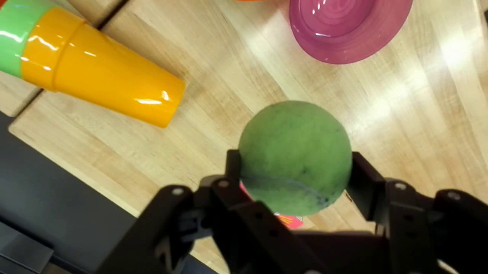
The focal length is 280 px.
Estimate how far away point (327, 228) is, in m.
0.554
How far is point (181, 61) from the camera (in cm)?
35.4
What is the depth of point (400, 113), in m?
0.395
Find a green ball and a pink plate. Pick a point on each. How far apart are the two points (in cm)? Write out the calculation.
Green ball: pixel (295, 152), depth ≈ 14.3 cm
Pink plate: pixel (344, 29), depth ≈ 32.4 cm
Difference in the image plane ≈ 16.1 cm
Depth difference = 32.4 - 14.3 = 18.1 cm
Straight-line distance = √(difference in the image plane² + depth difference²) = √(16.1² + 18.1²) = 24.2 cm
